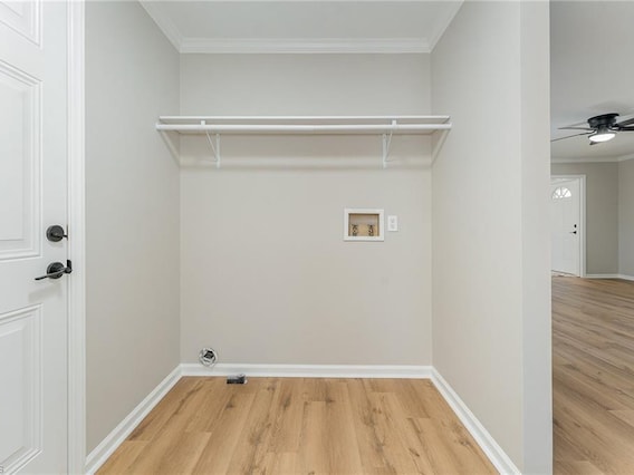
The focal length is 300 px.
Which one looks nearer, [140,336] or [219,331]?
[140,336]

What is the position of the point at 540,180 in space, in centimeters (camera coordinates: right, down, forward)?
(94, -24, 130)

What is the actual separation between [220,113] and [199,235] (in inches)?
37.9

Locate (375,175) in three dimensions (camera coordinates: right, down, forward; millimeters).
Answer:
(445, -475, 2339)

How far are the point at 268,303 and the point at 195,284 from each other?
581mm

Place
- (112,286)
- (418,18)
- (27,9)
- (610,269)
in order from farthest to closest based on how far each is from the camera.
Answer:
(610,269)
(418,18)
(112,286)
(27,9)

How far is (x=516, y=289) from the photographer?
1.34 m

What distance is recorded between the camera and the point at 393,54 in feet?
7.65

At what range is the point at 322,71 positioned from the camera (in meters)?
2.33

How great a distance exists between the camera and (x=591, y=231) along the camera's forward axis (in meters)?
6.57

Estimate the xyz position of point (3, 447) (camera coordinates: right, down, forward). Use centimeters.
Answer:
(-114, 76, 109)

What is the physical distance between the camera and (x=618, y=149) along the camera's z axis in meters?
5.89

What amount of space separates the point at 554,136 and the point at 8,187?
6221 millimetres

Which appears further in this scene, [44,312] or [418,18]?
[418,18]

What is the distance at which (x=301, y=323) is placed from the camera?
2358 mm

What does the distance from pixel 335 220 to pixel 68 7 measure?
5.99ft

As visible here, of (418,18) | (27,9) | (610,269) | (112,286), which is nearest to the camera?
(27,9)

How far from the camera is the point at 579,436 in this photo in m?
1.66

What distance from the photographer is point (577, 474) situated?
1.42 meters

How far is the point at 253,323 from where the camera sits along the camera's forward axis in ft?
7.74

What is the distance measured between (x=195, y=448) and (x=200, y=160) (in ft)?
6.15

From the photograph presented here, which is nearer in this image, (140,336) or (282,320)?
(140,336)

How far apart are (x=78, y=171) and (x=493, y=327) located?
208 cm
